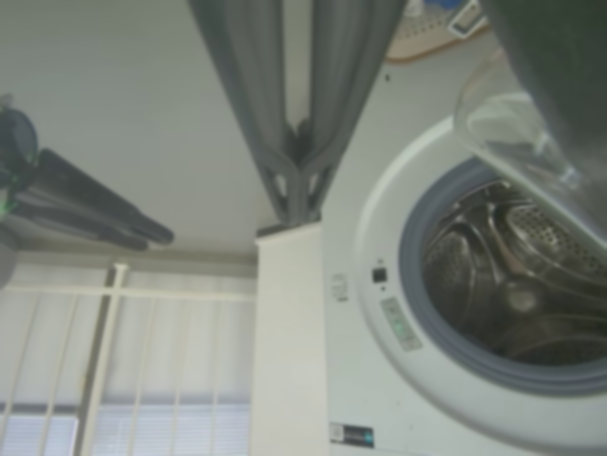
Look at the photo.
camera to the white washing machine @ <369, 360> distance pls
0.46 m
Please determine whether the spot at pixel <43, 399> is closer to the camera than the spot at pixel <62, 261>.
Yes
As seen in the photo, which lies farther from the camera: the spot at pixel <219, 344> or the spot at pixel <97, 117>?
The spot at pixel <219, 344>
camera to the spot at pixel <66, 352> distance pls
1.46 m
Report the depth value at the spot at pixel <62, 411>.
1.35 m
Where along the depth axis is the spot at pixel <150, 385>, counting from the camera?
1.53 m
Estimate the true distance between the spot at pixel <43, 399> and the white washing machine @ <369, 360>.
1.73 m
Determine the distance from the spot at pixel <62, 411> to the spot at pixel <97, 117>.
1.44 m
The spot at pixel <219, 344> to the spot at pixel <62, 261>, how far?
0.98 m
